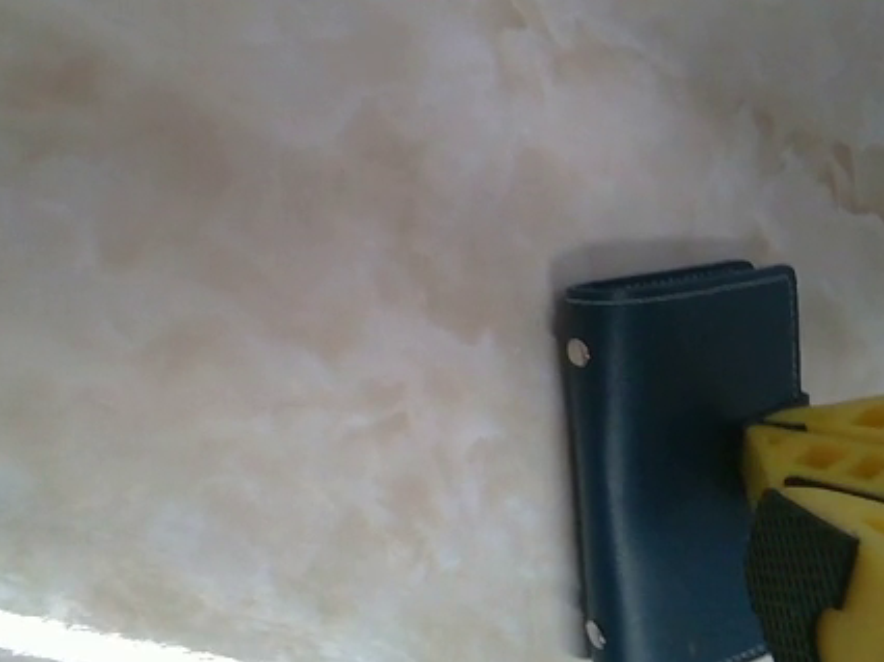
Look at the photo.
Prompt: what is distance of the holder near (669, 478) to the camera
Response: about 20.6 centimeters

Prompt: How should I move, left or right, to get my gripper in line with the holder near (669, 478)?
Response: right

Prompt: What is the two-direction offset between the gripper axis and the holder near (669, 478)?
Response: 8.1 centimeters right / 7.6 centimeters down

